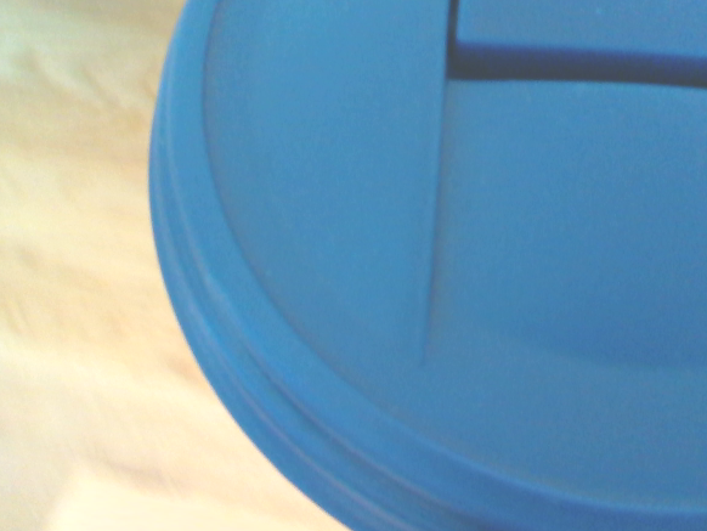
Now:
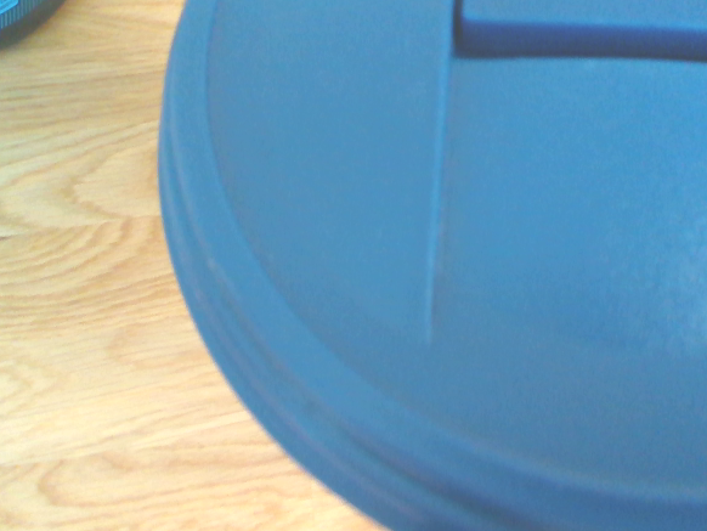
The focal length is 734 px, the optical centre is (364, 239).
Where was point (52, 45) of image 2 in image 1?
out of view
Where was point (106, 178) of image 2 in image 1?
[117, 71]
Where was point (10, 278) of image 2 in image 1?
[22, 116]
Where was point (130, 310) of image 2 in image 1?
[92, 168]
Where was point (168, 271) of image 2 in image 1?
[129, 152]
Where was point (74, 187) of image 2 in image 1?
[92, 70]
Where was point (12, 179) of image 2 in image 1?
[54, 48]
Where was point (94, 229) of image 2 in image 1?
[93, 103]
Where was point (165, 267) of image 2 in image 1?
[128, 149]
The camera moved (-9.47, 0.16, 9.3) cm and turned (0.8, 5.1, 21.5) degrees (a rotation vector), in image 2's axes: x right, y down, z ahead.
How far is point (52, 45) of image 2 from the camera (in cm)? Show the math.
Match in image 1: out of view, so can't triangulate
Depth by eye ≈ 36.8 cm
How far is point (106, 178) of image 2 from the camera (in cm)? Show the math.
Match in image 1: (117, 71)
Lens distortion: small
With the camera's turn undone = (117, 71) rotated by (-0.8, -5.1, -21.5) degrees = (-1, 193)
Shift in x = -1 − 106 = -107 px
Pixels from centre = -1 − 364 = -365 px
Depth = (focal length × move right − pixels from centre × move ahead) / shift = (734 × (-9.47) − (-365) × 9.3) / (-107) = (-6950.98 − (-3394.5)) / (-107) = -3556.48 / (-107) = 33.2 cm
